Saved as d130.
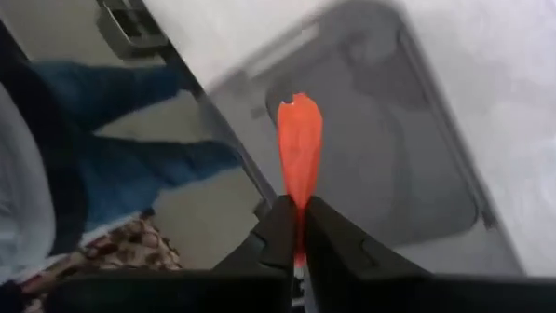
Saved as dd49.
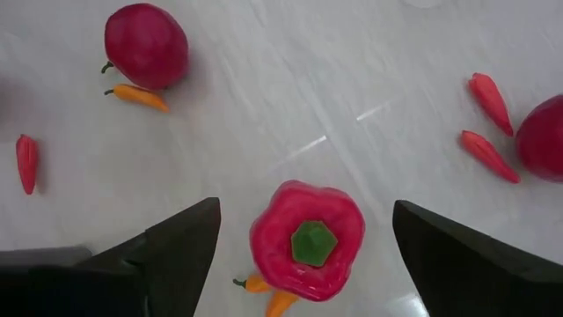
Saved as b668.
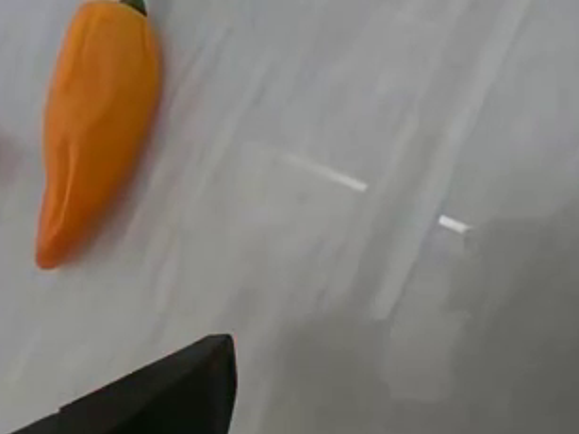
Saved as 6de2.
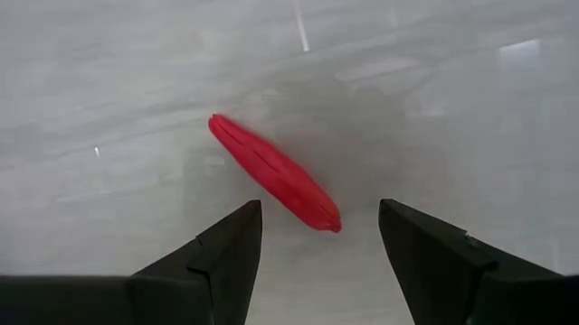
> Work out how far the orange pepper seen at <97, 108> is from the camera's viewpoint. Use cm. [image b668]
That's 13.1 centimeters.
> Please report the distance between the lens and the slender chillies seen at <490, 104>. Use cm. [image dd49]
23.6 centimeters or so.
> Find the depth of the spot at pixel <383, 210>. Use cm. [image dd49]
The camera is 24.1 centimeters from the spot at pixel <383, 210>.
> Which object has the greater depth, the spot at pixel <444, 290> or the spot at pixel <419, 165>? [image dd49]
The spot at pixel <419, 165> is the more distant one.
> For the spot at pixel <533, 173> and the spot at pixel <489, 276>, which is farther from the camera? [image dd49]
The spot at pixel <533, 173>, I'd say.
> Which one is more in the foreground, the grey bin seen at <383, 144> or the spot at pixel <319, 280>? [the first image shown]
The spot at pixel <319, 280> is closer to the camera.
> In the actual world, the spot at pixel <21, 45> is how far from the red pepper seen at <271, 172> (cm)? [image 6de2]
Around 10.4 centimeters, point to point.
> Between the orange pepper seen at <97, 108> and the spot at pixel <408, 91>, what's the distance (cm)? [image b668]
~6.2 centimeters
